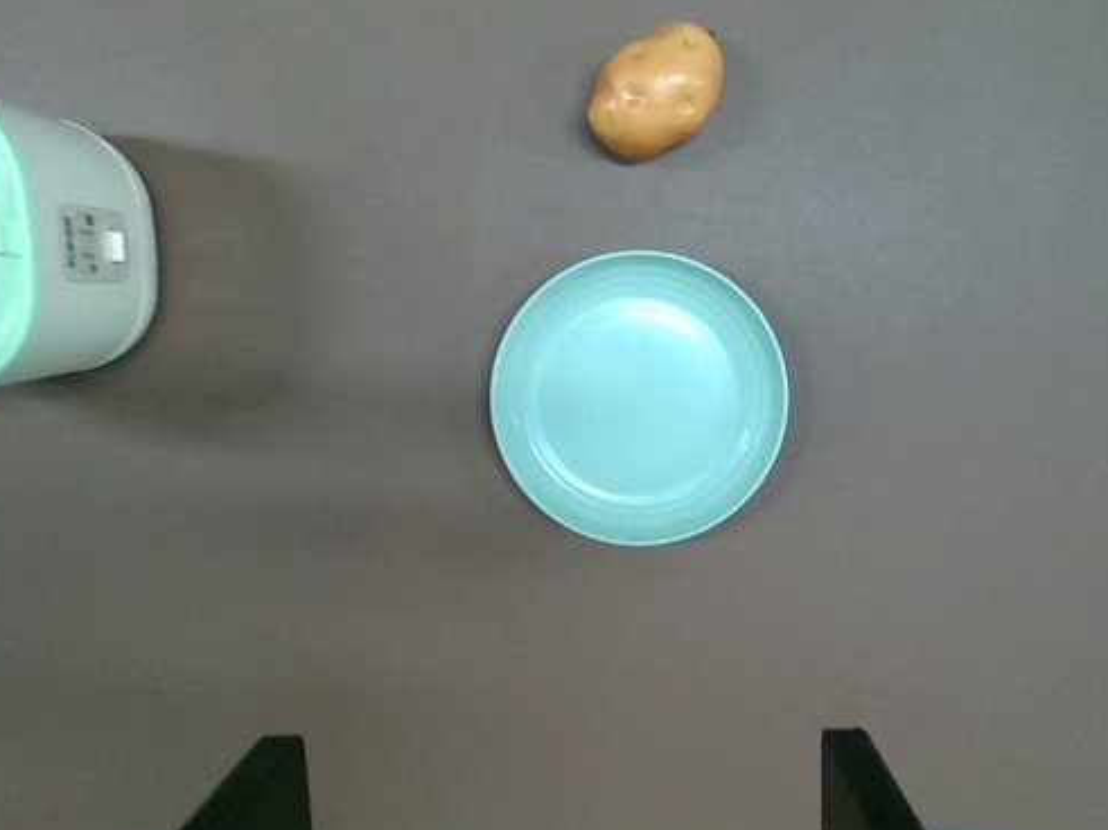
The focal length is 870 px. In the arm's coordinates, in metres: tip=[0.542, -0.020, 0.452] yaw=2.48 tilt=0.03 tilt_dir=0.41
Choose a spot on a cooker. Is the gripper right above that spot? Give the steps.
Cooker: pixel (23, 258)
Spot straight below the gripper: (627, 402)
Error right in the picture ≈ -0.300 m
Error up in the picture ≈ 0.099 m
Picture right, in the arm's axes = (cos(yaw), sin(yaw)) = (cos(2.48), sin(2.48)) = (-0.789, 0.614)
Picture up, in the arm's axes = (-sin(yaw), cos(yaw)) = (-0.614, -0.789)
Move = error right × picture right + error up × picture up = -0.300 × (-0.789, 0.614) + 0.099 × (-0.614, -0.789) = (0.176, -0.262) m
Goal = tip + move = (0.542, -0.020) + (0.176, -0.262) = (0.718, -0.282) m
Length of the move = √(0.176² + (-0.262)²) = 0.316 m
Lined up (within 0.02 m)? 0.316 ≥ 0.02, so no
